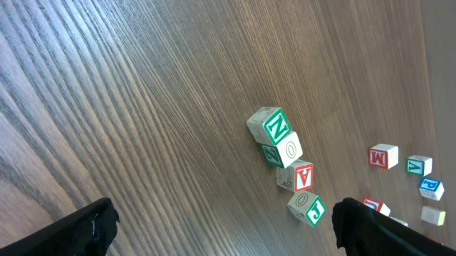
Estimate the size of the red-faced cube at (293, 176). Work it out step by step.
Real size ≈ 4.1 cm
Endpoints: (276, 176), (313, 176)
Size in the image = 313 − 276 = 37 px
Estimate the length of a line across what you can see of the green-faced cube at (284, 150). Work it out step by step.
Real size ≈ 4.1 cm
Endpoints: (266, 159), (299, 144)
Size in the image = √((299 − 266)² + (159 − 144)²) = 36 px
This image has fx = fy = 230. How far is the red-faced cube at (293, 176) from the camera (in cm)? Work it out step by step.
Depth = focal length × real size ÷ size in the image = 230 × 4.1 ÷ 37 = 25.5 cm
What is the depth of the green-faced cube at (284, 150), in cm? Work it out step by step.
Depth = focal length × real size ÷ size in the image = 230 × 4.1 ÷ 36 = 26.2 cm
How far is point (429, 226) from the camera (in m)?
0.529
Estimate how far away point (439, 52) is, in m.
0.454
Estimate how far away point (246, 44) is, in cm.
24.2
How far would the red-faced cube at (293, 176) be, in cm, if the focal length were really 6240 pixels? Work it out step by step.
Depth = focal length × real size ÷ size in the image = 6240 × 4.1 ÷ 37 = 691.5 cm
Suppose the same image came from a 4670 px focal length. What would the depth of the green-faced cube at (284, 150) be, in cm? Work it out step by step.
Depth = focal length × real size ÷ size in the image = 4670 × 4.1 ÷ 36 = 531.9 cm
